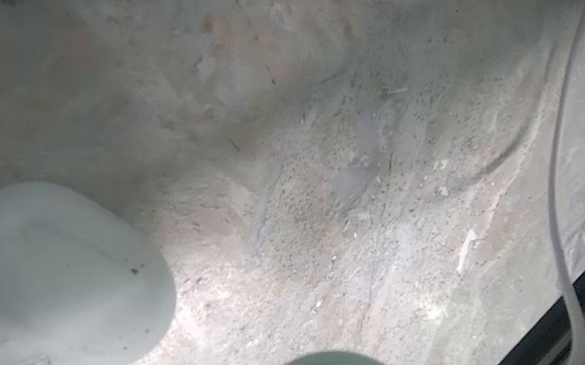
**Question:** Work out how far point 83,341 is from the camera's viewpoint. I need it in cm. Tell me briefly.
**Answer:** About 13.0 cm.

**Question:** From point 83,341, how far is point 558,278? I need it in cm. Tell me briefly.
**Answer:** Estimated: 27.0 cm.

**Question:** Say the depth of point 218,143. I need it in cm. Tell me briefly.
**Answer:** About 17.0 cm from the camera.

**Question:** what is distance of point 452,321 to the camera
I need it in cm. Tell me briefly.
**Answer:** Close to 23.9 cm.

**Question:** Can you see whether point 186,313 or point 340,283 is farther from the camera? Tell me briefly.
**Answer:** Farther: point 340,283

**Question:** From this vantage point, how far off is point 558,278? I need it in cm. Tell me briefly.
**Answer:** About 27.7 cm.

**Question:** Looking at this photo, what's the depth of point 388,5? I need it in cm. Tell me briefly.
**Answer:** Depth: 19.4 cm.

